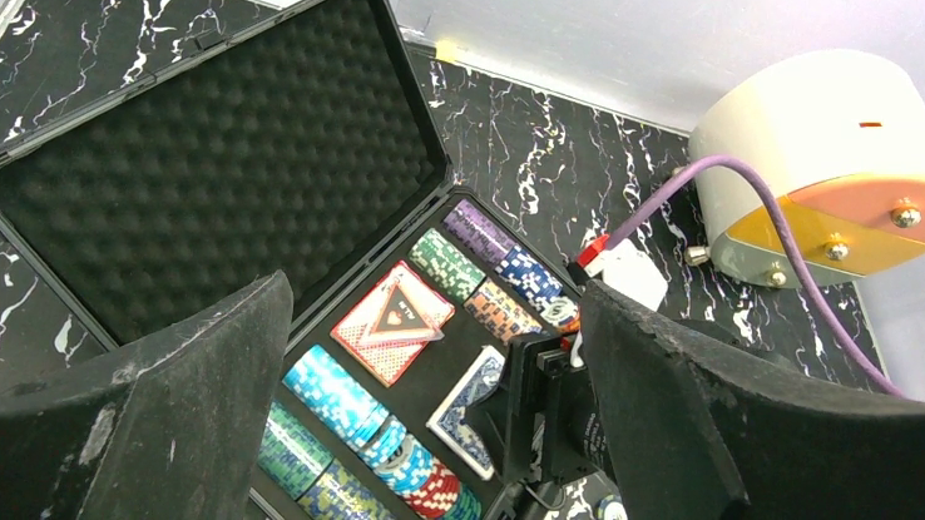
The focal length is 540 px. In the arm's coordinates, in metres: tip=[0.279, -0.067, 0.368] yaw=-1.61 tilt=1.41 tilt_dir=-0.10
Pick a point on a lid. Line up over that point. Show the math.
Lid: pixel (219, 171)
Spot straight below the gripper: (292, 437)
Offset right in the picture ≈ -0.083 m
Offset up in the picture ≈ 0.172 m
Picture right, in the arm's axes = (cos(yaw), sin(yaw)) = (cos(-1.61), sin(-1.61)) = (-0.039, -0.999)
Picture up, in the arm's axes = (-sin(yaw), cos(yaw)) = (0.999, -0.039)
Move = offset right × picture right + offset up × picture up = -0.083 × (-0.039, -0.999) + 0.172 × (0.999, -0.039) = (0.175, 0.076) m
New position = tip + move = (0.279, -0.067) + (0.175, 0.076) = (0.454, 0.009) m
Distance to move = √(0.175² + 0.076²) = 0.191 m
Lined up already (within 0.02 m)? 0.191 ≥ 0.02, so no
